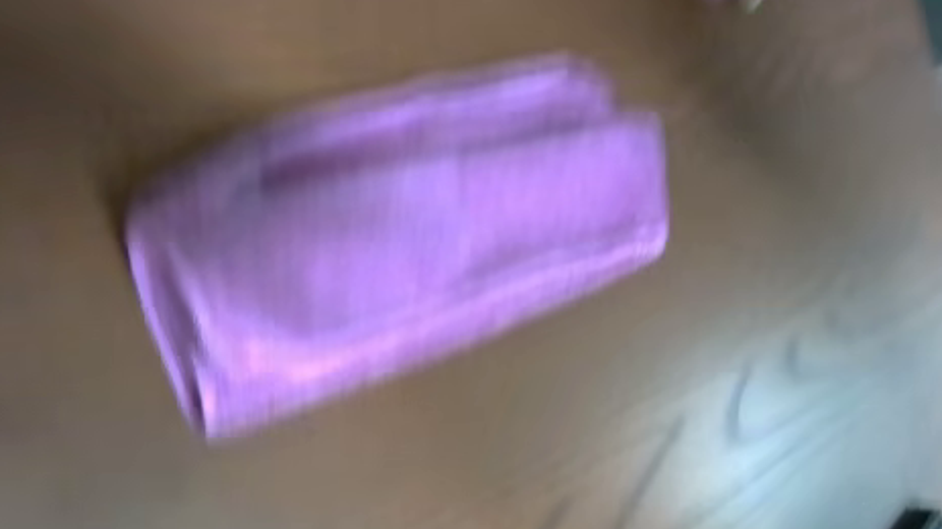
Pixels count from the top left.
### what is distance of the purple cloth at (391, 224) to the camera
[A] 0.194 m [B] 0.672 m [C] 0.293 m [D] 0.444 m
[C]

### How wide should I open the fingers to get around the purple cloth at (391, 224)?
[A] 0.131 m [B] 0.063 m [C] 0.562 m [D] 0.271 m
[A]

